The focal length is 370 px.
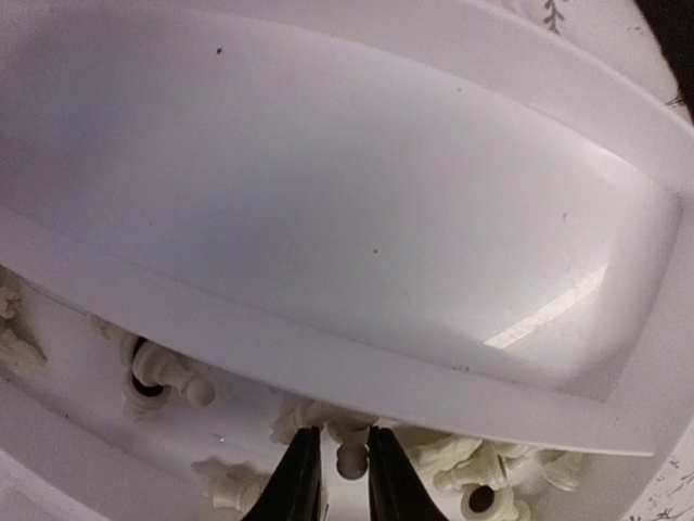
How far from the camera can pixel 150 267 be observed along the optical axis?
0.098 meters

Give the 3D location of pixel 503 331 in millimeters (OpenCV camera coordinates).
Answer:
(47, 22, 100)

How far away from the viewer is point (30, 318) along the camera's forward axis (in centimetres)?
10.4

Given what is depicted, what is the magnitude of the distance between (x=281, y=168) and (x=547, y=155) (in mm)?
72

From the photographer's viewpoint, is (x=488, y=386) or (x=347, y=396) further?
(x=488, y=386)

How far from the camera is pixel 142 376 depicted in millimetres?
90

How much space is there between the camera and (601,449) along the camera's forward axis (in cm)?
7.3

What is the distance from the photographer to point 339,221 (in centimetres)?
9.4

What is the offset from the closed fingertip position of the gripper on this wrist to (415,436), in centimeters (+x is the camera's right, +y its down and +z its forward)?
(2.1, 0.1, 0.4)

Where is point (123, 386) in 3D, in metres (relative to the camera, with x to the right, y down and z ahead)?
(-0.076, 0.045, 0.106)

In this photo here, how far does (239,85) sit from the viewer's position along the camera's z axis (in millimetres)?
88

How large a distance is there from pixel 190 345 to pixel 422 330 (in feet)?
0.200

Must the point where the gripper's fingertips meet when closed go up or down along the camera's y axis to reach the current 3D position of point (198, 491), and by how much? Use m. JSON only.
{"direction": "down", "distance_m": 0.036}

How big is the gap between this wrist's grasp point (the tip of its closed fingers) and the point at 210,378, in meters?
0.045

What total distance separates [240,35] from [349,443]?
0.370 ft

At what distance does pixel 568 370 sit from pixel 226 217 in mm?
116

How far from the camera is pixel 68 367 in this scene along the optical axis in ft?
0.350

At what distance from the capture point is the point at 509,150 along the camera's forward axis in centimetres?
9.0

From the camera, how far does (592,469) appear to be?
0.312 ft

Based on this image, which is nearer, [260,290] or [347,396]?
[347,396]

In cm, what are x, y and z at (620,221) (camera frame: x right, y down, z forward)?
(8.5, -1.0, 9.2)

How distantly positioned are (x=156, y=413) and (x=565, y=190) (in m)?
0.147

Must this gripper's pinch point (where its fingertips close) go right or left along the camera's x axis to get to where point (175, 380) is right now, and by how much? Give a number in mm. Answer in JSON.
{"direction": "left", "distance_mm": 48}

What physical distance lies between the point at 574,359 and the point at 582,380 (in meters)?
0.011
